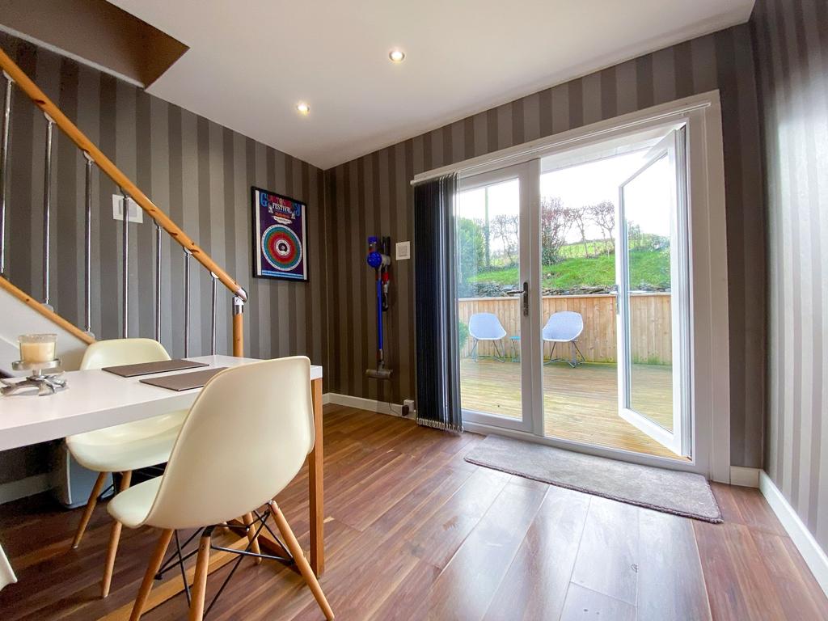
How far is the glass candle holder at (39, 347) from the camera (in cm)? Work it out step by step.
Edge pixels: (19, 348), (56, 348)
Physical size ≈ 9.7 cm
Size in pixels = 56 - 19 = 37 px
Focal length ≈ 320 px
Depth = focal length * physical size / size in pixels = 320 * 9.7 / 37 = 83.9 cm
